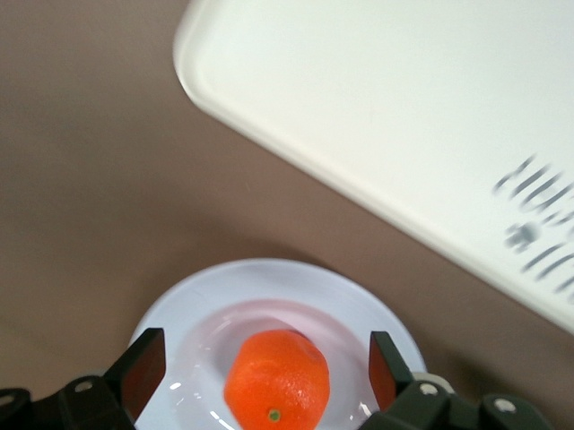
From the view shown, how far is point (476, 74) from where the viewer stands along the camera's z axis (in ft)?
0.72

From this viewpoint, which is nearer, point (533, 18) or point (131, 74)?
point (533, 18)

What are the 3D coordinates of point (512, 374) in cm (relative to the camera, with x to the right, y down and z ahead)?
(16.5, 11.6, 25.5)

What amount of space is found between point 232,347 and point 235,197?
0.365 ft

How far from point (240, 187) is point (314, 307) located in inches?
3.93

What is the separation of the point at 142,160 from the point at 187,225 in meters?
0.06

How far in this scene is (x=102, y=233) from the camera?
0.27 m

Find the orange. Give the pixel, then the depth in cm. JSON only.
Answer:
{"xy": [275, 379], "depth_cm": 20.8}

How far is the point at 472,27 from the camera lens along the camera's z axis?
21.4cm

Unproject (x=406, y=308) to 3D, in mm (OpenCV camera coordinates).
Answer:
(86, 66, 256)

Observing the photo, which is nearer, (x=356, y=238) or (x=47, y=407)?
(x=47, y=407)

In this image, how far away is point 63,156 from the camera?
0.26 m

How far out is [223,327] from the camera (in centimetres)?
25.4

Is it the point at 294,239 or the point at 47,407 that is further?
the point at 294,239

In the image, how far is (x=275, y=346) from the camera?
0.744 ft

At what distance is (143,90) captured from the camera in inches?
9.63

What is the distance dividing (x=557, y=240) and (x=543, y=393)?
0.12 metres

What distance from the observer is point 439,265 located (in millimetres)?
247
